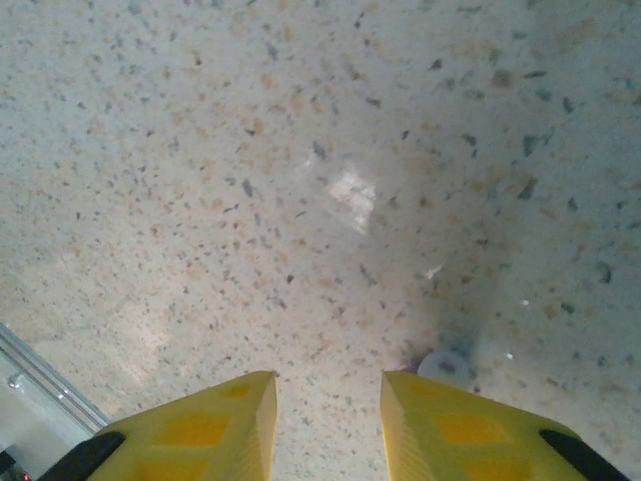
<question>Estimate the camera's range to the spot at (576,165).</question>
<answer>6.8 cm</answer>
<question>Guess how far the spot at (241,371) is from the lens.</question>
<answer>15.7 cm</answer>
<question>What's the distance from my viewpoint to the spot at (14,183)?</question>
<answer>17.6 cm</answer>
<question>Could you figure out which of the spot at (514,87) and the spot at (328,443) is farther away?</question>
<answer>the spot at (328,443)</answer>
